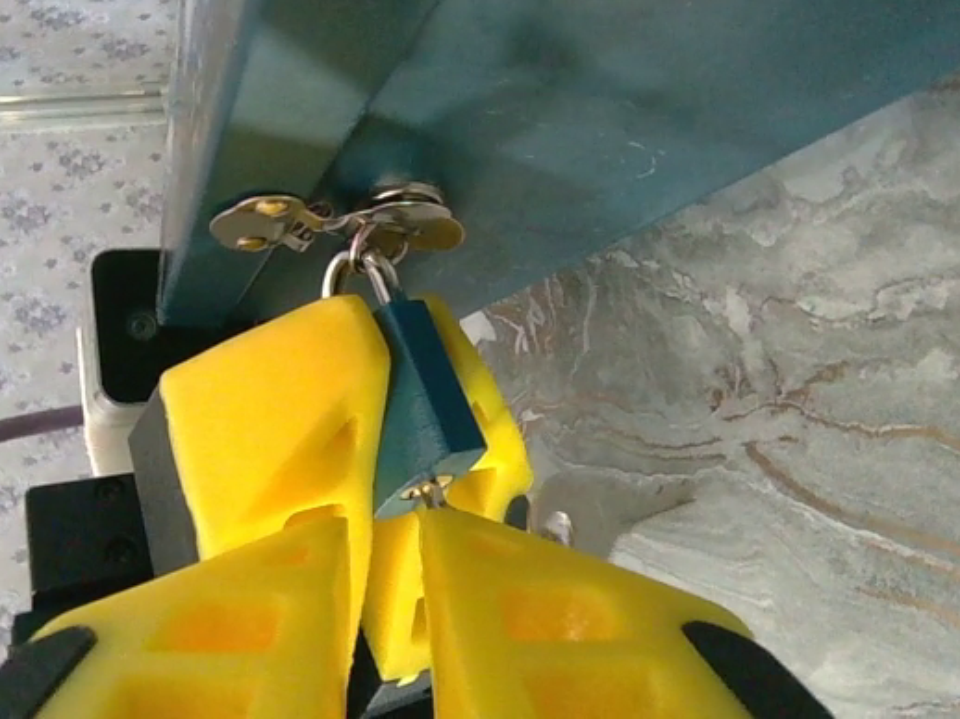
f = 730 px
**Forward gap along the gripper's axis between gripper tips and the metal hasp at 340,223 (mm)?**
32mm

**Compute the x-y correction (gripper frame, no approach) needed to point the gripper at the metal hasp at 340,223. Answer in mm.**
7mm left and 33mm up

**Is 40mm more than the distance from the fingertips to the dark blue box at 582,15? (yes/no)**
no

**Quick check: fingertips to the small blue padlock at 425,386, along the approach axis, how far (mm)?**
13mm

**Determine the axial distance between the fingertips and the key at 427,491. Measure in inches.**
0.4in

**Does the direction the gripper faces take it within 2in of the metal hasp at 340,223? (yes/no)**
yes

